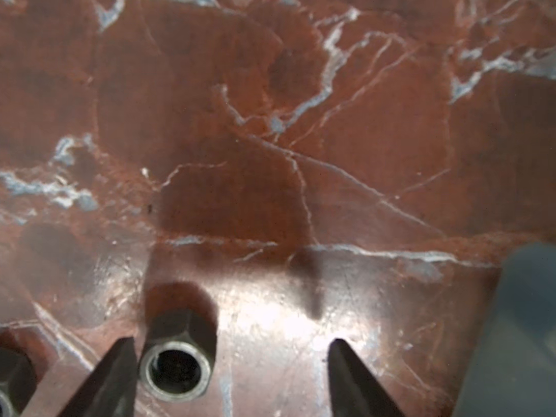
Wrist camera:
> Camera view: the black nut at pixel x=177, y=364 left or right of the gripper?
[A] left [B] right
[A] left
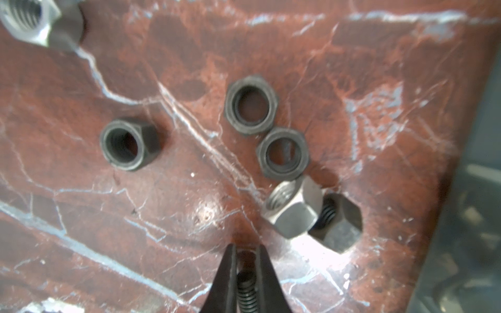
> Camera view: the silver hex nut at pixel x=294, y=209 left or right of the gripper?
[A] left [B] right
[B] right
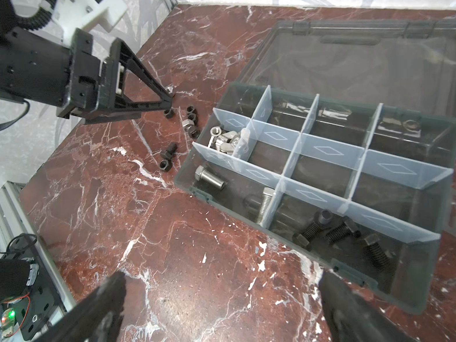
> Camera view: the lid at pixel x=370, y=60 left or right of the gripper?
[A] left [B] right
[B] right
